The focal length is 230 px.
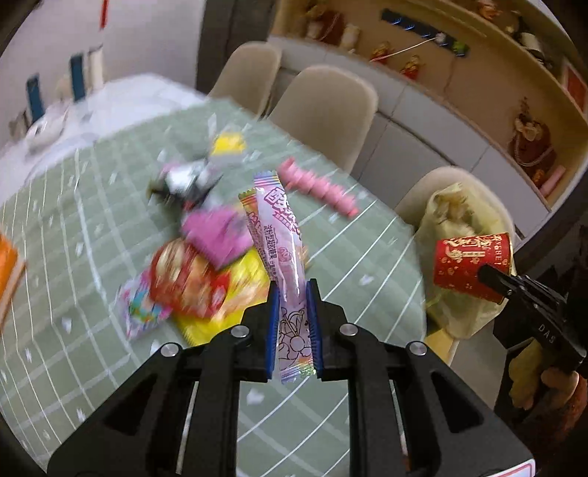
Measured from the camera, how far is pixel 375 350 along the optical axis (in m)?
0.064

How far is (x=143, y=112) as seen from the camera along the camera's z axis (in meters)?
0.433

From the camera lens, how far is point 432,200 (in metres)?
0.353

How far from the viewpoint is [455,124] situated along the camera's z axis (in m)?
0.645

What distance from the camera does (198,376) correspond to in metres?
0.061

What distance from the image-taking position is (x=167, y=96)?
515 millimetres

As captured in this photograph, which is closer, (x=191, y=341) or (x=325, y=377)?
(x=325, y=377)

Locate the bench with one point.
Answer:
(90, 349)

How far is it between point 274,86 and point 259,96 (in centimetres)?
10.4

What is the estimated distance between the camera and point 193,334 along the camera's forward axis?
7.38 inches

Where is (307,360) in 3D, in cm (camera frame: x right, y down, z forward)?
(0.8, 7.0, 11.6)

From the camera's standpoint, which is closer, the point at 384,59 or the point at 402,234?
the point at 402,234

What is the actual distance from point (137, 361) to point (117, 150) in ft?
1.298

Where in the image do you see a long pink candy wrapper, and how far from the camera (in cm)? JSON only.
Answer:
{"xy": [282, 257], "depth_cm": 11.6}

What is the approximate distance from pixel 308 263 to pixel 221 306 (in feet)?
0.399

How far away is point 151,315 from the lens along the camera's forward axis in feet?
0.601

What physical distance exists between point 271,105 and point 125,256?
111.9 centimetres

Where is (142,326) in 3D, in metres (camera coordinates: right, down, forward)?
(-0.152, 0.090, 0.179)

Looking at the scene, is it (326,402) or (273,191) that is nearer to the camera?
(273,191)
